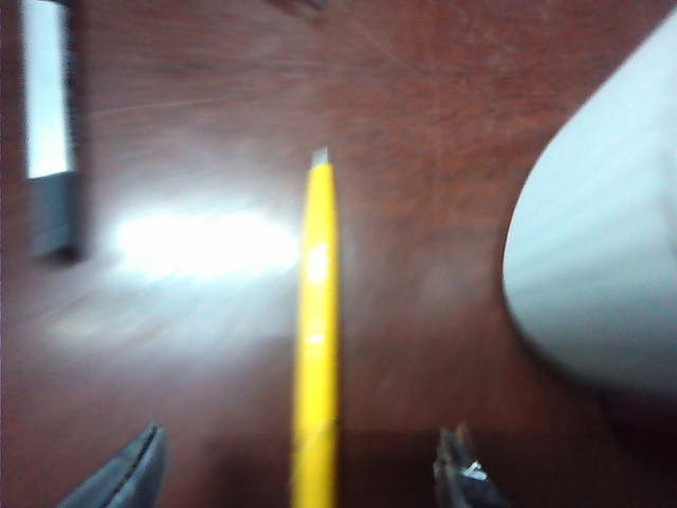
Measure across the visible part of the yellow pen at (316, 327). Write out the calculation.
Actual size ≈ 1.3 cm
Endpoints: (295, 327), (338, 328)
Size in the image = sqrt((338 - 295)^2 + (328 - 327)^2) = 43 px
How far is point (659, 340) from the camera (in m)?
0.081
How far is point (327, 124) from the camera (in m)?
0.153
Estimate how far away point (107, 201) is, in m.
0.144
